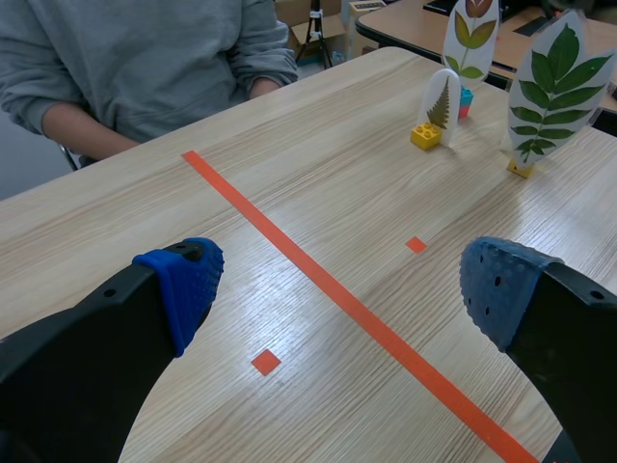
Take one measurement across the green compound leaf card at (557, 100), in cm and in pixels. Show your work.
True size ~ 9.9 cm
Edge pixels: (517, 72), (587, 121)
Size in the image = sqrt((587 - 517)**2 + (121 - 72)**2) = 85 px
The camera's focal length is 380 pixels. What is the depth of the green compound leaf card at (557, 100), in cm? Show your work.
Depth = focal length * true size / size in the image = 380 * 9.9 / 85 = 44.3 cm
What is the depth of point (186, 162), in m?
0.540
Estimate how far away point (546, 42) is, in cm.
40.0
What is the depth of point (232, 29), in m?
0.737
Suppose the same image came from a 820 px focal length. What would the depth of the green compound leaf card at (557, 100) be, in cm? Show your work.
Depth = focal length * true size / size in the image = 820 * 9.9 / 85 = 95.5 cm
